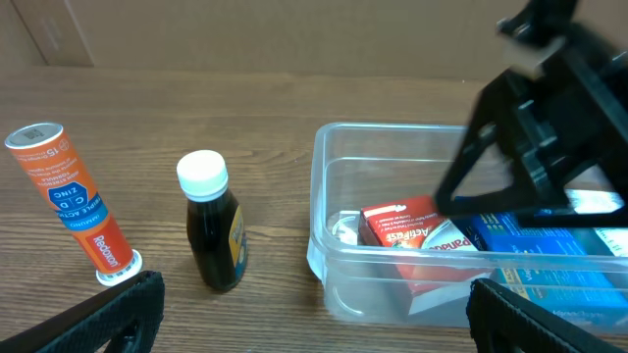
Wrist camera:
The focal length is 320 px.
The approach depth from the fingertips to the container seen at (380, 162) is about 17.6 centimeters.
Measured left/right from the fingertips, the container seen at (380, 162) sits 5.5 centimeters to the right.
